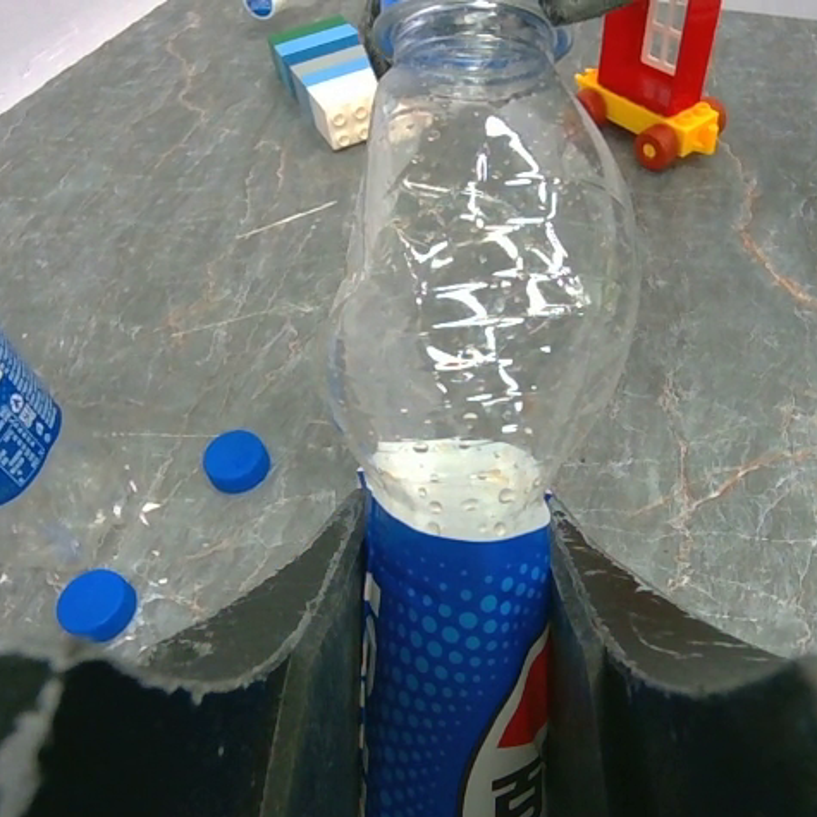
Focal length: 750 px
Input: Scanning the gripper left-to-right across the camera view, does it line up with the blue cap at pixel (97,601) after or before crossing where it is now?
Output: before
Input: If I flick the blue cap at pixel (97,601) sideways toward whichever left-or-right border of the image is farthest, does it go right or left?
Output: right
